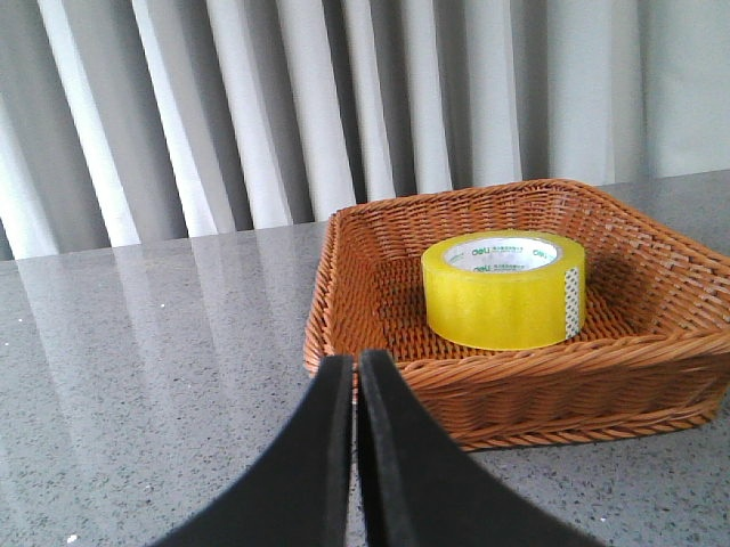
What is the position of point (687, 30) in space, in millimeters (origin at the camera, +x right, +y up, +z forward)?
(402, 273, 705)

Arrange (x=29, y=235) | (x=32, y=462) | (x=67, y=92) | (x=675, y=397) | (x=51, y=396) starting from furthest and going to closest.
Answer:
(x=29, y=235) → (x=67, y=92) → (x=51, y=396) → (x=32, y=462) → (x=675, y=397)

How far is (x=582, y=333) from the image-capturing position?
0.383 metres

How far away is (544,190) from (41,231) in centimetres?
66.2

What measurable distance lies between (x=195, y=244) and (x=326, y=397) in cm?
69.2

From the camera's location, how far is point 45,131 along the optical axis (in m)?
0.762

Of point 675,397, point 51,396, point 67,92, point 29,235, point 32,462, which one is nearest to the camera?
point 675,397

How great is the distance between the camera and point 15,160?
2.434 ft

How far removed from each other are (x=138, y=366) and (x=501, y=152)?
52.7 cm

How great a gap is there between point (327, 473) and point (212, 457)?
0.285m

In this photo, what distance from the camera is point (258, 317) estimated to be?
1.626 feet

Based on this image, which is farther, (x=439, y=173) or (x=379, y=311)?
(x=439, y=173)

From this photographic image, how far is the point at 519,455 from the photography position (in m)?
0.295

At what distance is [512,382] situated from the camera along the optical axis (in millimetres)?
264

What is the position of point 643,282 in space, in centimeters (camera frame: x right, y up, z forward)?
(18.9, -2.3, 38.3)

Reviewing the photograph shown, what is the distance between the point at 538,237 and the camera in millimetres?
413

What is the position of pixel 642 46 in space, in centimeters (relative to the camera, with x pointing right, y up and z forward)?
(36.2, 26.5, 73.8)

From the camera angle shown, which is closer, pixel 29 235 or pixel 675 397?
pixel 675 397

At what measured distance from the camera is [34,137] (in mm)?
754

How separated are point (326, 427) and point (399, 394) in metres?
0.015

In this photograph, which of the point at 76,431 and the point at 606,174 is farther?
the point at 606,174

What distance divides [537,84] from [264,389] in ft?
1.884

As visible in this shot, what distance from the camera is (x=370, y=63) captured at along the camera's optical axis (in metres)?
0.712
